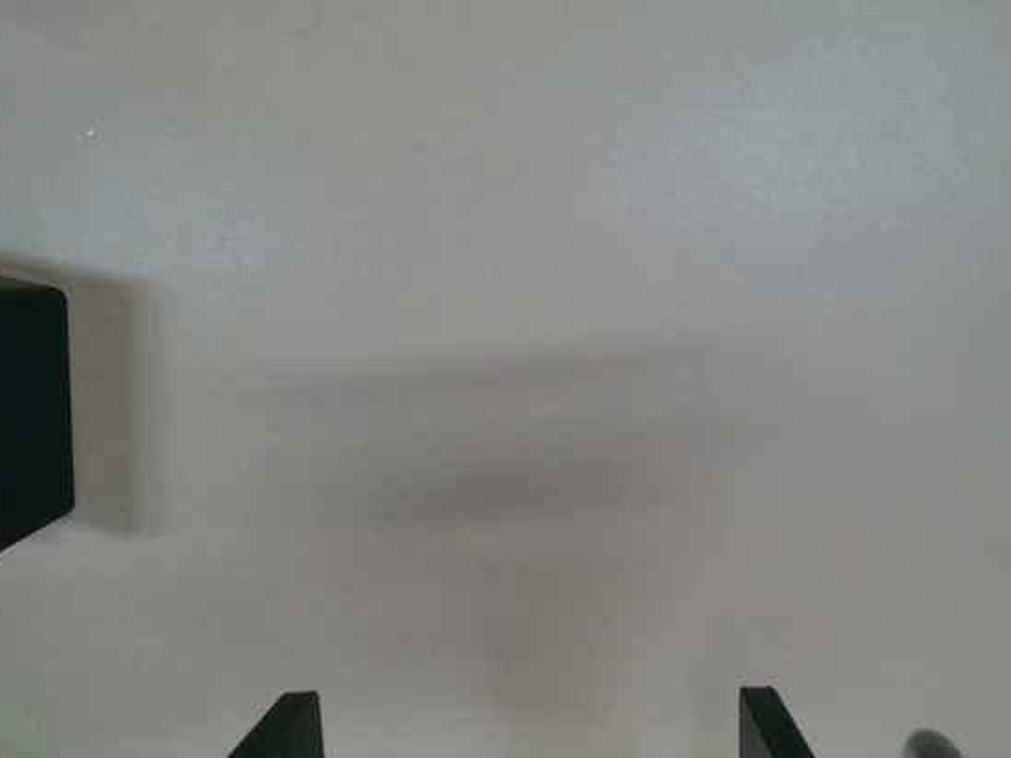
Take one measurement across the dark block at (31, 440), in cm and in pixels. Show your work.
Real span ≈ 22.4 cm
Opposite edges: (31, 284), (31, 533)
Span in pixels = 533 - 284 = 249 px
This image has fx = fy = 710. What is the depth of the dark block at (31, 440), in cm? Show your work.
Depth = focal length · real span / span in pixels = 710 · 22.4 / 249 = 63.9 cm
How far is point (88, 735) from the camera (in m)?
0.780
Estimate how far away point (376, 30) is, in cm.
53.9
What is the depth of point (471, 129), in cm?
54.9
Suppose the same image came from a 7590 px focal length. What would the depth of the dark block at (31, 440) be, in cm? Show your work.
Depth = focal length · real span / span in pixels = 7590 · 22.4 / 249 = 682.8 cm
